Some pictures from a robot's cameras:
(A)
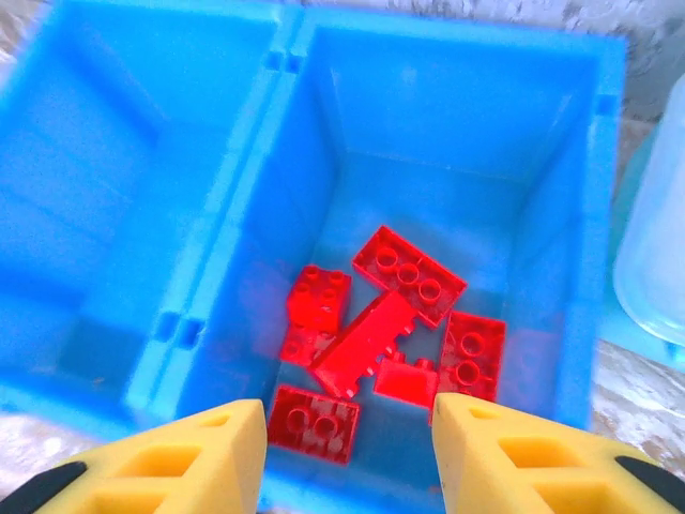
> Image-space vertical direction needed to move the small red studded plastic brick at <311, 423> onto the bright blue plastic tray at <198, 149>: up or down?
up
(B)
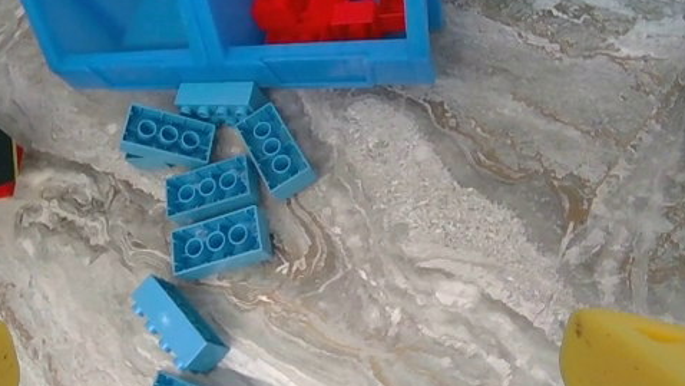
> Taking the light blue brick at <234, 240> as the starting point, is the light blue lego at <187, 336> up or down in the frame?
down
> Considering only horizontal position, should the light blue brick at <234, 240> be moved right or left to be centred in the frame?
right
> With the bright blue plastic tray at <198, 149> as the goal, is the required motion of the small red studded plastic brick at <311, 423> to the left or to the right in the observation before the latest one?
left
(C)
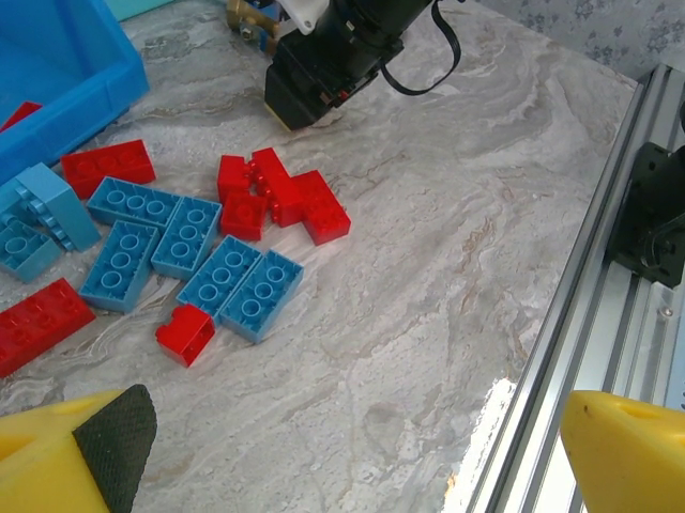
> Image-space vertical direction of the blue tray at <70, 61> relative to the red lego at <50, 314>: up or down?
up
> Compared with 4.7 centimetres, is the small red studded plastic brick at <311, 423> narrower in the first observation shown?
yes
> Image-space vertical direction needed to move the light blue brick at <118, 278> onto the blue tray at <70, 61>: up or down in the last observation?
up
